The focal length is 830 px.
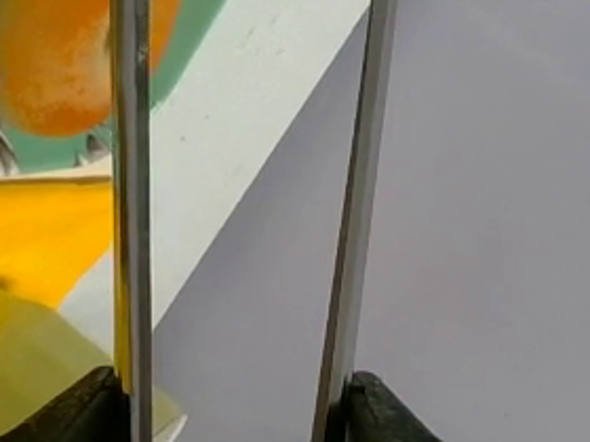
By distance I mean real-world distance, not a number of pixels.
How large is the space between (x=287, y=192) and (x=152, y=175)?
25.7cm

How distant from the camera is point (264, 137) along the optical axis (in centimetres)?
62.5

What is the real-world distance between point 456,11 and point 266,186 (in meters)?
0.211

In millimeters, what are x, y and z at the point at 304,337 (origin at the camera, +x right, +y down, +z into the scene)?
(8, 107, 748)

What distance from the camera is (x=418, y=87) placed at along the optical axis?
693 mm

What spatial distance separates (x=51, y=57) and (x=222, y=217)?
0.445 metres

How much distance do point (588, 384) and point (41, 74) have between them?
1.879ft

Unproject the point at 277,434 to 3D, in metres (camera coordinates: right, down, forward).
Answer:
(-0.017, 0.201, 0.766)

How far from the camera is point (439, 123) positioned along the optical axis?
0.693m

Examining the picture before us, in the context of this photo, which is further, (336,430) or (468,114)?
(468,114)

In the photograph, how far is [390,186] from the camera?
2.330 feet

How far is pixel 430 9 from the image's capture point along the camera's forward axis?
0.684 meters

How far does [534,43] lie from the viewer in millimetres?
666

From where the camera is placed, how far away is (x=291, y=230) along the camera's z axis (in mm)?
734

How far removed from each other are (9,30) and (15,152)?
0.090 metres

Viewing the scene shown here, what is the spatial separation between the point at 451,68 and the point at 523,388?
0.273 metres

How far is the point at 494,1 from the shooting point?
2.200ft

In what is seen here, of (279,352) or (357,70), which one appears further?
(279,352)

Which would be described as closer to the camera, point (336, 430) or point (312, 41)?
point (336, 430)

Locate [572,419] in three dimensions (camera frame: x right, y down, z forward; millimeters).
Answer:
(232, 167, 690)

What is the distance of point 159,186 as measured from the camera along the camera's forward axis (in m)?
0.500

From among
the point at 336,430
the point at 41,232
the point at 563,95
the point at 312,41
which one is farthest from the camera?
the point at 563,95

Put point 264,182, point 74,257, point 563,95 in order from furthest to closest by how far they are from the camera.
point 264,182 → point 563,95 → point 74,257
